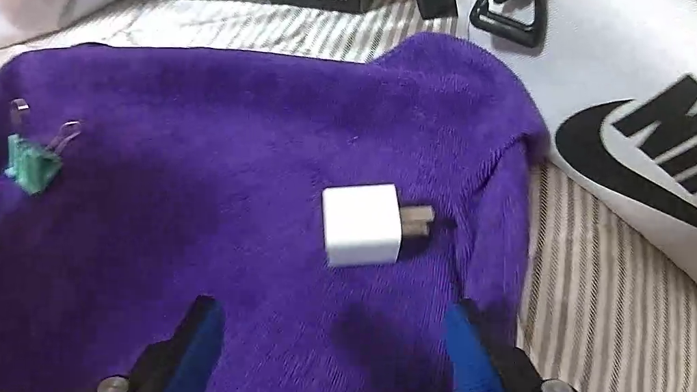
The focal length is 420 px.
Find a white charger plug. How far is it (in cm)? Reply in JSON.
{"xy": [366, 226], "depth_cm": 15.7}
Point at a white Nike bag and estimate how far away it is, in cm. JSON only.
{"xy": [633, 81], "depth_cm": 13.0}
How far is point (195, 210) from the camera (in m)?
0.195
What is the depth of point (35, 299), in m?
0.172
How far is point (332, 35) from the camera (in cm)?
26.9
